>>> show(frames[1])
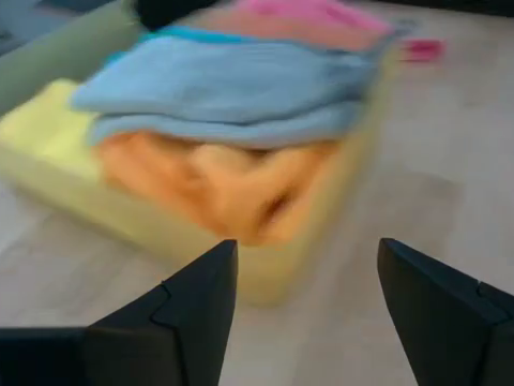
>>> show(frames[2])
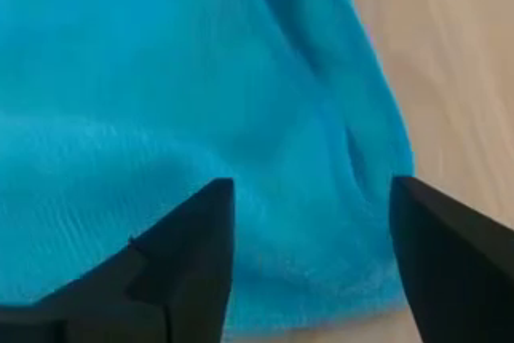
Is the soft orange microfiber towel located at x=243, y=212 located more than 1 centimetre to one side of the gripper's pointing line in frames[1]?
yes
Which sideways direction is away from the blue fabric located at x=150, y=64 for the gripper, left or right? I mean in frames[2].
right
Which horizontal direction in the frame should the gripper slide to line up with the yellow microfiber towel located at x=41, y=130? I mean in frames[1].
left
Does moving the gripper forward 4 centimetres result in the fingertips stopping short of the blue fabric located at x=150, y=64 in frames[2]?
yes
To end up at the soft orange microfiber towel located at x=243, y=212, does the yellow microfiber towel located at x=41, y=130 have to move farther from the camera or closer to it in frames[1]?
closer
